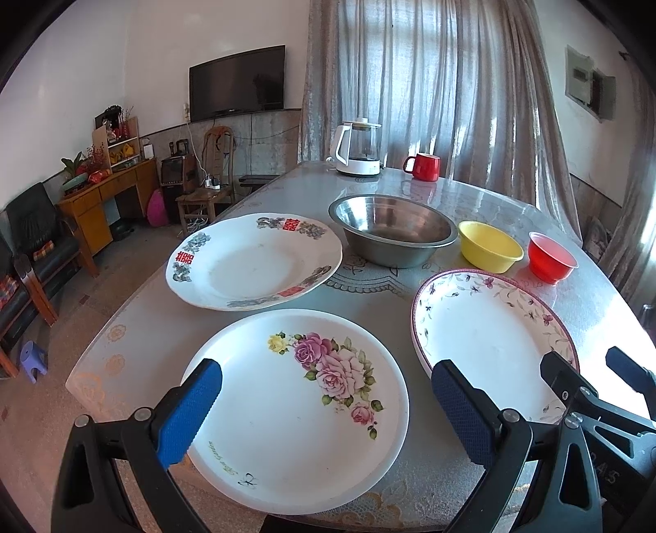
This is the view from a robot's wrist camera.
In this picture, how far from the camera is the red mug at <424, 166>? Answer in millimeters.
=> From the lens, the red mug at <424, 166> is about 687 millimeters away.
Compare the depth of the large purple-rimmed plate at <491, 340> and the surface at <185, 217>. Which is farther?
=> Checking the large purple-rimmed plate at <491, 340> against the surface at <185, 217>, the farther from the camera turns out to be the surface at <185, 217>.
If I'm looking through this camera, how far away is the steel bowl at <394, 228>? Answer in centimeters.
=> In camera coordinates, the steel bowl at <394, 228> has a depth of 36.3 centimeters.
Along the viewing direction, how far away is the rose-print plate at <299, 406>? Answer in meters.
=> Seen from the camera, the rose-print plate at <299, 406> lies at a depth of 0.161 meters.
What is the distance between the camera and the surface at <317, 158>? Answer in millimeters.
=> From the viewpoint of this photo, the surface at <317, 158> is 1831 millimeters away.
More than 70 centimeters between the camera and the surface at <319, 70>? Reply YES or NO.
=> YES
